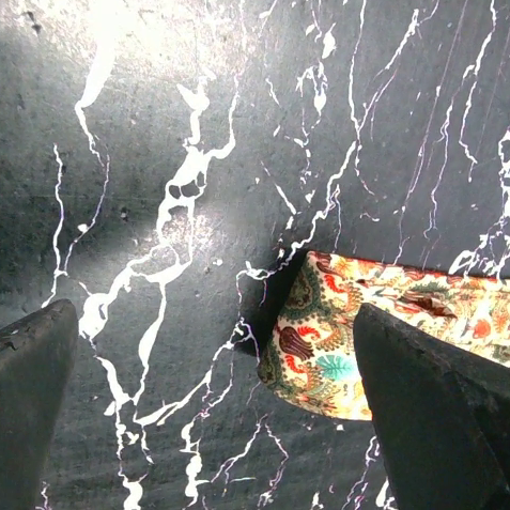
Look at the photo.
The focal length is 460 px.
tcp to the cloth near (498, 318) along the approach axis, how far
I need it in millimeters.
75 millimeters.
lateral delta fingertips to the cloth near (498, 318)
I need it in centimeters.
Right by 17.8 centimeters.
